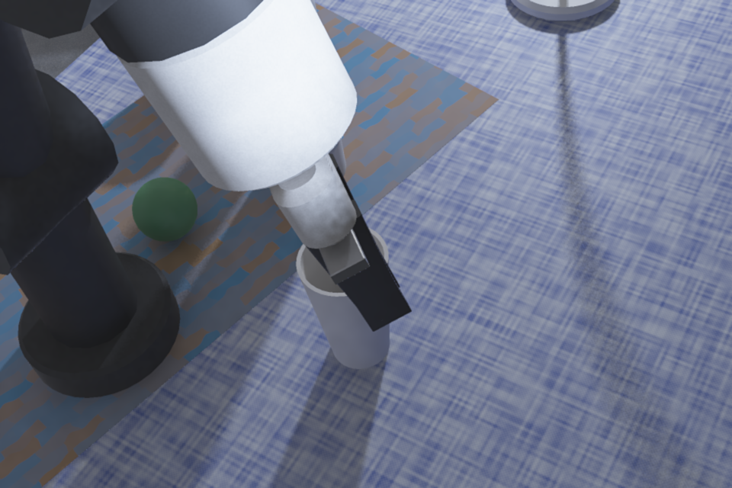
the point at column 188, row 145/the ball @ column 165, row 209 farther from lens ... the ball @ column 165, row 209
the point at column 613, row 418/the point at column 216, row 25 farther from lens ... the point at column 613, row 418
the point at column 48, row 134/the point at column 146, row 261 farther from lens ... the point at column 146, row 261
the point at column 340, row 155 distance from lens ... 33.5 in
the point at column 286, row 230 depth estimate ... 32.9 in
